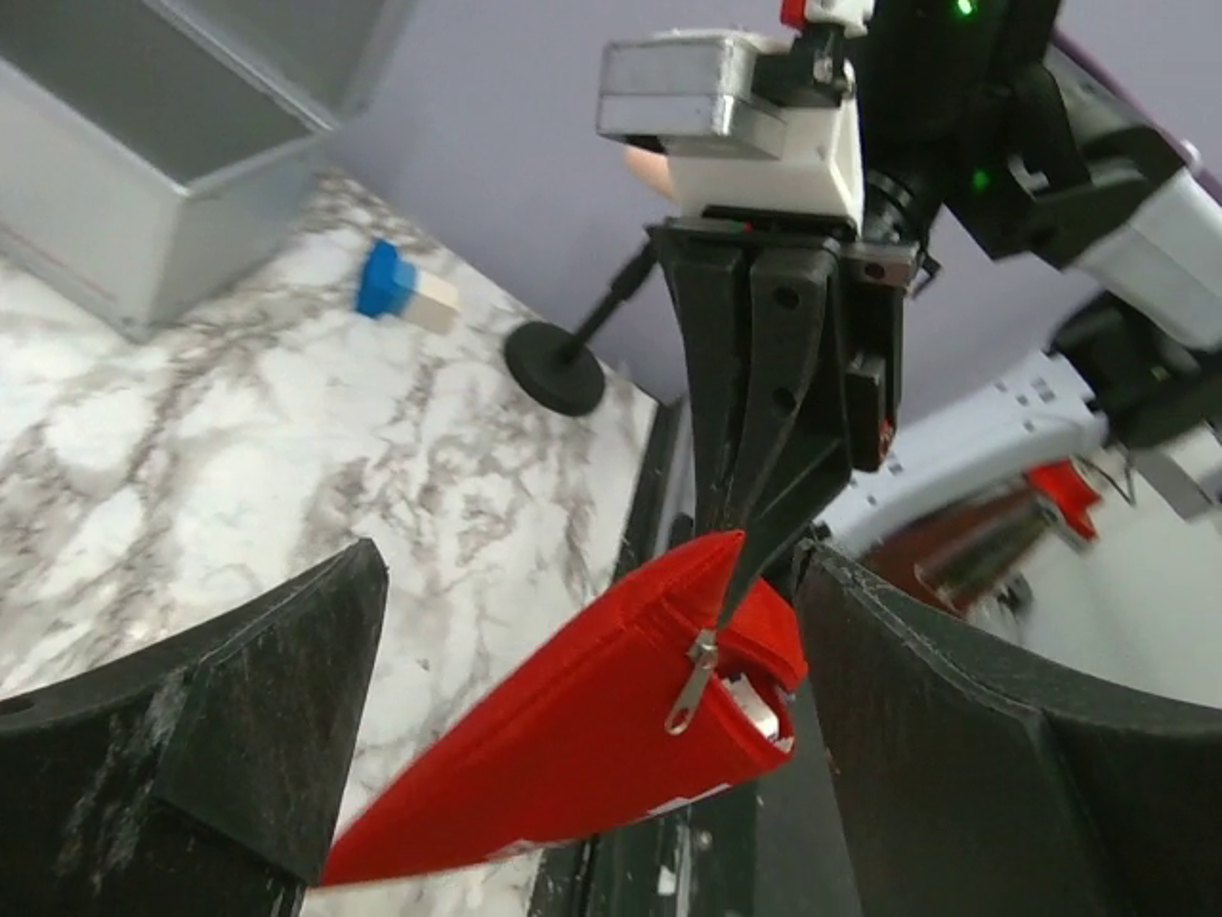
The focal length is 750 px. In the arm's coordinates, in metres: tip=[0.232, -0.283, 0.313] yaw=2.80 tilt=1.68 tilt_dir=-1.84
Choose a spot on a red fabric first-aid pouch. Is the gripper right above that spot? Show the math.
Red fabric first-aid pouch: pixel (566, 755)
Where the gripper would land: below the image
Gap right in the image ≈ 0.030 m
Gap up in the image ≈ -0.010 m (measured parallel to the ground, though from here the point appears above the landing spot)
Image right, in the arm's axes = (cos(yaw), sin(yaw)) = (cos(2.80), sin(2.80)) = (-0.942, 0.335)
Image up, in the arm's axes = (-sin(yaw), cos(yaw)) = (-0.335, -0.942)
Move = gap right × image right + gap up × image up = 0.030 × (-0.942, 0.335) + (-0.010) × (-0.335, -0.942) = (-0.025, 0.019) m
New position = tip + move = (0.232, -0.283) + (-0.025, 0.019) = (0.207, -0.264) m
Length of the move = √((-0.025)² + 0.019²) = 0.031 m
Lined up (within 0.02 m)? 0.031 ≥ 0.02, so no
